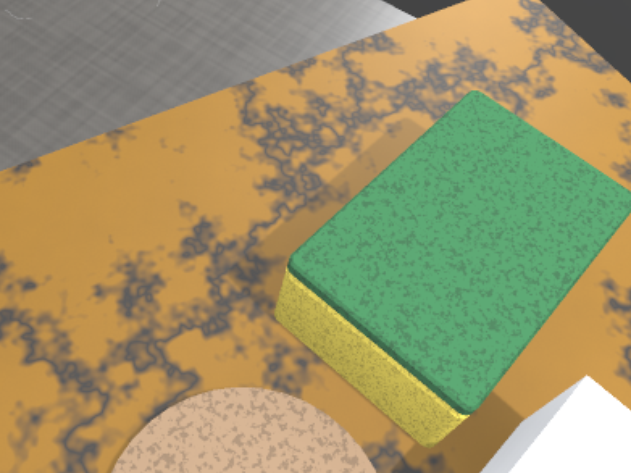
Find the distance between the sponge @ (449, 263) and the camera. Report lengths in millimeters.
The depth is 220 mm.

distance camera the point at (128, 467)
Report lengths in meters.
It's 0.202 m away.

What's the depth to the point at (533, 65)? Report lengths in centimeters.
About 34.0 cm from the camera.

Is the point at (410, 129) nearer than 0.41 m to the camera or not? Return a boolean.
True

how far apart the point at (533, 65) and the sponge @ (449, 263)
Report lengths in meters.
Around 0.161 m.

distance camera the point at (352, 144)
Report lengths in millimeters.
That's 294 mm.

